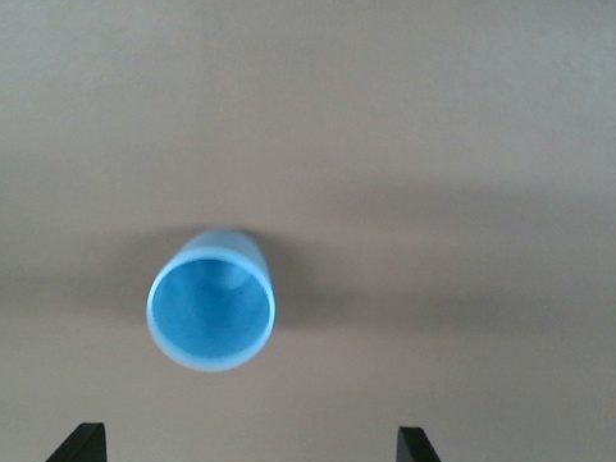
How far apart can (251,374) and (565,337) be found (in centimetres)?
27.7

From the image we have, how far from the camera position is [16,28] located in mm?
347

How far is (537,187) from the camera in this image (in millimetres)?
401

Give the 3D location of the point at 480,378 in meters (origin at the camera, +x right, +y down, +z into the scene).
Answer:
(0.154, 0.132, 0.442)

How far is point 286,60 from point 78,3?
0.150 metres

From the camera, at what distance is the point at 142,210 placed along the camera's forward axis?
0.385 meters

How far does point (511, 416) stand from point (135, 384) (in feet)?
1.126

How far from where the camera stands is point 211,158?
378 mm

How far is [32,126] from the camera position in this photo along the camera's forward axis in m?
0.363

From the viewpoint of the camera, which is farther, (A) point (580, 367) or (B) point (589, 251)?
(A) point (580, 367)

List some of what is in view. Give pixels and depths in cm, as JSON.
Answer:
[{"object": "cup", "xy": [210, 300], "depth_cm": 38.8}]

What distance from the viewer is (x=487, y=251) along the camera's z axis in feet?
1.350

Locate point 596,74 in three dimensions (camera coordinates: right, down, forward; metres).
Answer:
(0.215, -0.116, 0.382)

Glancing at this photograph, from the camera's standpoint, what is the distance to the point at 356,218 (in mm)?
398

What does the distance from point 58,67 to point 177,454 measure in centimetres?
34.3

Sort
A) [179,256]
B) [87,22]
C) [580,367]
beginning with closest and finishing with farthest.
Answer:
[179,256] → [87,22] → [580,367]

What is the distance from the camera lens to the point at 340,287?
16.20 inches

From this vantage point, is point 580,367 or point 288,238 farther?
point 580,367
